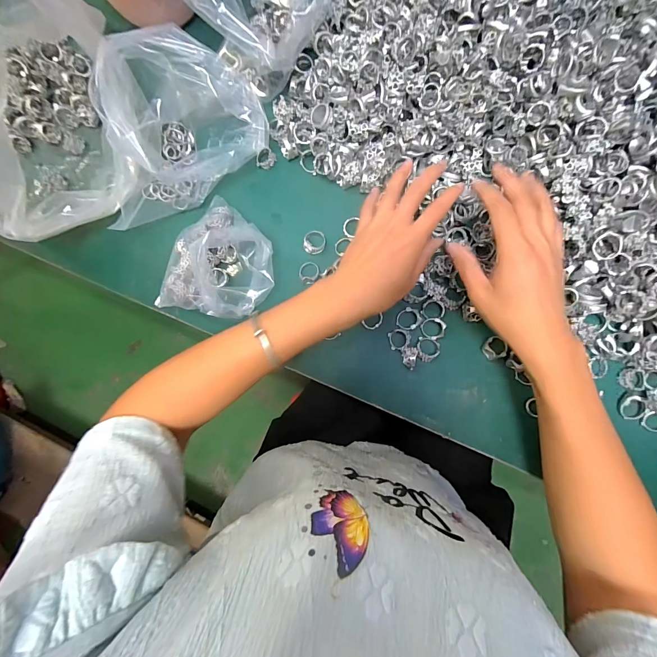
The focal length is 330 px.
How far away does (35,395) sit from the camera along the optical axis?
114.4 centimetres

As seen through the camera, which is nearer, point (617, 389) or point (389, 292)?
point (389, 292)

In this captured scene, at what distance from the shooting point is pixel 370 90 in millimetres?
332

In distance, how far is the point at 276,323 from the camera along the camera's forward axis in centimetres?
28.9

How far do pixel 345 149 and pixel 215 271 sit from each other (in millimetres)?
194

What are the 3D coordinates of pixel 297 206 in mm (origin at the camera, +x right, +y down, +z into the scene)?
(-35, -141, 386)

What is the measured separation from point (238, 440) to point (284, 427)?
0.780 m

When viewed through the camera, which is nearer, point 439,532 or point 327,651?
point 327,651

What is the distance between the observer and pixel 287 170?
389mm

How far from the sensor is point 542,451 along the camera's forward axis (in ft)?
0.968

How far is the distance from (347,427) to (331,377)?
0.452ft

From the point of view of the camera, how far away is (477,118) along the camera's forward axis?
0.331m

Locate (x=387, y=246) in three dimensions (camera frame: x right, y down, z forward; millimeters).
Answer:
(49, -69, 280)

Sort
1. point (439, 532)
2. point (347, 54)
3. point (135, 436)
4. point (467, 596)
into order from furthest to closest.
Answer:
point (347, 54), point (135, 436), point (439, 532), point (467, 596)

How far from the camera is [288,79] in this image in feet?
1.235

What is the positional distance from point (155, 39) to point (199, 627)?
0.444 metres

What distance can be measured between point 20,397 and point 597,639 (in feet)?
4.982

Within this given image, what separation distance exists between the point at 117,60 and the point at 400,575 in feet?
1.523

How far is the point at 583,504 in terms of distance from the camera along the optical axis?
0.261 meters

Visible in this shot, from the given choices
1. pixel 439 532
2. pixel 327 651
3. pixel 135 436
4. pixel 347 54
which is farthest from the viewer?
pixel 347 54

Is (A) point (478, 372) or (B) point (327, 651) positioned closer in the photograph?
(B) point (327, 651)

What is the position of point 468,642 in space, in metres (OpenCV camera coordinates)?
(0.071, 0.159, 0.168)

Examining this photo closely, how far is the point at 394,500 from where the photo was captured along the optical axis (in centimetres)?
25.3
